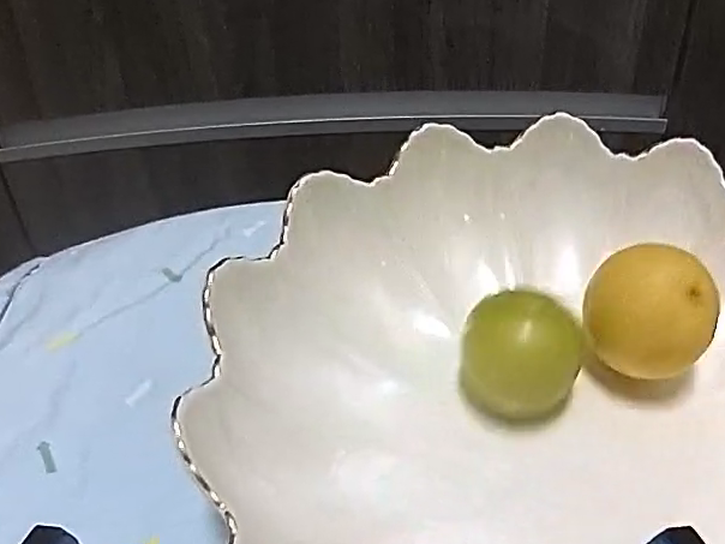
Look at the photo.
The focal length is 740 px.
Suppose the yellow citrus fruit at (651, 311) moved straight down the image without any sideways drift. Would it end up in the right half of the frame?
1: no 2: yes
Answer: 2
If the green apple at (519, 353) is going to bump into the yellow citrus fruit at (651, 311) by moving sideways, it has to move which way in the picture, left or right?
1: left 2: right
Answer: 2
